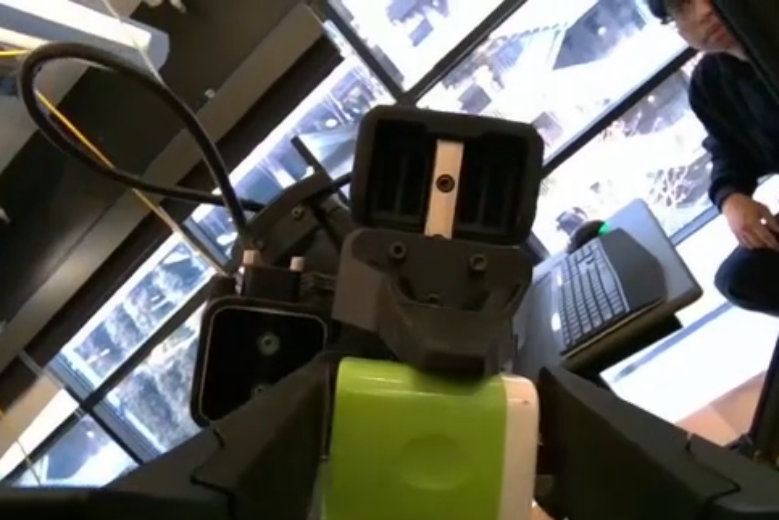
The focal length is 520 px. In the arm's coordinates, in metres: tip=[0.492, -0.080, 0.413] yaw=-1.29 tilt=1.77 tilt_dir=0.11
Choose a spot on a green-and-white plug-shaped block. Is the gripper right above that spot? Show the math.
Green-and-white plug-shaped block: at (429, 473)
Where the gripper would land: (430, 386)
Error right in the picture ≈ -0.008 m
Error up in the picture ≈ -0.017 m
Picture right, in the arm's axes = (cos(yaw), sin(yaw)) = (cos(-1.29), sin(-1.29)) = (0.277, -0.961)
Picture up, in the arm's axes = (-sin(yaw), cos(yaw)) = (0.961, 0.277)
Move = error right × picture right + error up × picture up = -0.008 × (0.277, -0.961) + (-0.017) × (0.961, 0.277) = (-0.019, 0.003) m
Target = tip + move = (0.492, -0.080) + (-0.019, 0.003) = (0.473, -0.077) m
Distance to move = √((-0.019)² + 0.003²) = 0.019 m
Lined up (within 0.02 m)? 0.019 < 0.02, so yes
